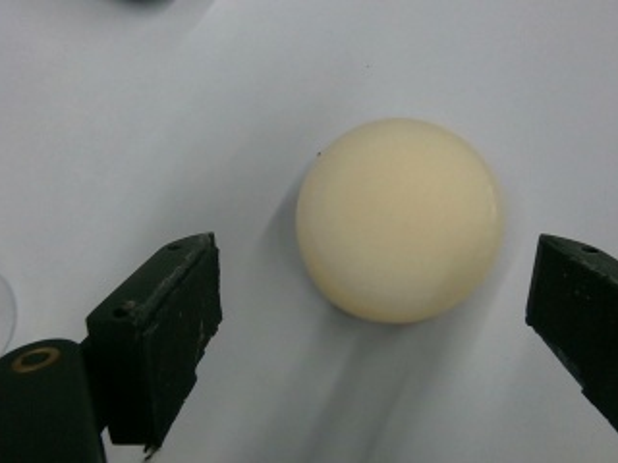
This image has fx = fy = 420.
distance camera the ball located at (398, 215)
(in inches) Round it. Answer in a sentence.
The z-distance from the camera to the ball located at (398, 215) is 5 in.
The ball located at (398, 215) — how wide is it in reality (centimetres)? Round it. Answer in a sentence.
The breadth of the ball located at (398, 215) is about 7 cm.
